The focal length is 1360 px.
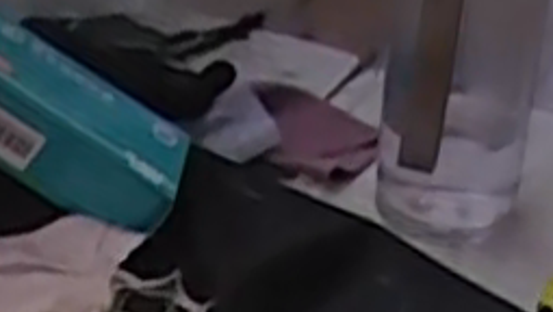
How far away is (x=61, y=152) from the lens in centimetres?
51.7

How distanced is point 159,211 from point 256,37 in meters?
0.211

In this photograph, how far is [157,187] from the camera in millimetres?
527

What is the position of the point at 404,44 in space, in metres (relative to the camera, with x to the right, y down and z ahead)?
(0.051, -0.045, 0.539)

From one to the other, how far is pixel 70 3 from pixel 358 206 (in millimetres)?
153

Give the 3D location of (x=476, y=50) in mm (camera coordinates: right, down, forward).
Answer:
(82, -43, 554)

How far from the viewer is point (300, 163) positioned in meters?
0.592

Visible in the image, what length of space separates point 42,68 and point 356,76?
198 mm

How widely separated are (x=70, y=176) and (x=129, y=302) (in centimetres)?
6.2

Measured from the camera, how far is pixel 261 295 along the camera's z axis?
0.508m

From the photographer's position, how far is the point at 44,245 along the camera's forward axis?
511 millimetres

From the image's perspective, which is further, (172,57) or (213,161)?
(172,57)

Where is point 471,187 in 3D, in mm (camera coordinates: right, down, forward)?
(84, 14, 581)

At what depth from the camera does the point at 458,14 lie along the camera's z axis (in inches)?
20.28

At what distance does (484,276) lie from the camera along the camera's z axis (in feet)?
1.767

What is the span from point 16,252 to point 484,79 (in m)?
0.205

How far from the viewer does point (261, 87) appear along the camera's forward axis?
620 mm

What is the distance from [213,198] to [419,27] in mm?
115

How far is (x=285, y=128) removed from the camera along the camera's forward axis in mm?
605

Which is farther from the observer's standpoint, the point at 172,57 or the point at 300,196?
the point at 172,57
